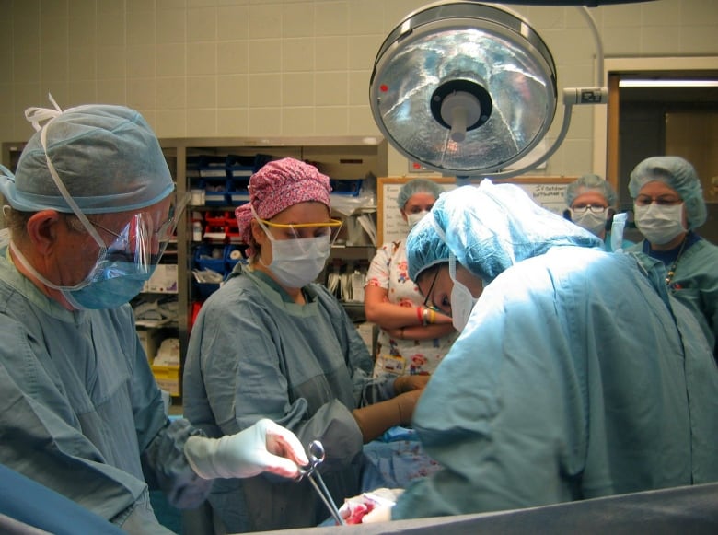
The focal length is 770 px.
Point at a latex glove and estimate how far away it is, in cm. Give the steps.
Pixel: (247, 453)
Edge pixels: (185, 456), (303, 449)
Apparent size = √((303 - 185)² + (456 - 449)²) = 118 px
Real size ≈ 23.3 cm
Distance from the camera = focal length × real size / apparent size = 770 × 23.3 / 118 = 152.0 cm
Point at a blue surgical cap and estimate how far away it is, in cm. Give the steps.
Pixel: (489, 231)
Edge pixels: (408, 237), (596, 237)
Apparent size = 596 - 408 = 188 px
Real size ≈ 32.2 cm
Distance from the camera = focal length × real size / apparent size = 770 × 32.2 / 188 = 131.9 cm
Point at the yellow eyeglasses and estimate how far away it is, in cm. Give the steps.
Pixel: (306, 228)
Edge pixels: (257, 220), (339, 229)
Apparent size = √((339 - 257)² + (229 - 220)²) = 82 px
Real size ≈ 20.7 cm
Distance from the camera = focal length × real size / apparent size = 770 × 20.7 / 82 = 194.4 cm
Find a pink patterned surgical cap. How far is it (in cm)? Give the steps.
Pixel: (281, 191)
Edge pixels: (235, 215), (318, 171)
Apparent size = √((318 - 235)² + (215 - 171)²) = 94 px
Real size ≈ 23.0 cm
Distance from the camera = focal length × real size / apparent size = 770 × 23.0 / 94 = 188.4 cm
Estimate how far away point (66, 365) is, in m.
1.295
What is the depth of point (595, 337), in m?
1.114
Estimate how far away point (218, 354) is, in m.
1.666
